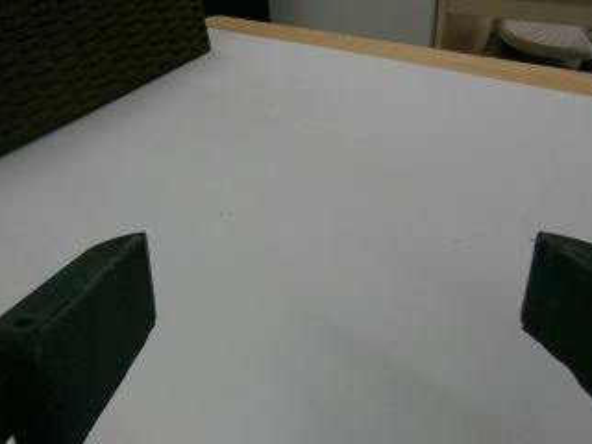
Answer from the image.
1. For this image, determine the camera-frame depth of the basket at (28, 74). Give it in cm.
About 38.3 cm
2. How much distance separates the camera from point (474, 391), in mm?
About 180 mm
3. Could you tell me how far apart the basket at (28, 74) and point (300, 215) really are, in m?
About 0.309 m
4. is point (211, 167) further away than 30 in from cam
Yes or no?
No
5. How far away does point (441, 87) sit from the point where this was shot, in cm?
About 38.7 cm
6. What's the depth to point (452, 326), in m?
About 0.205 m
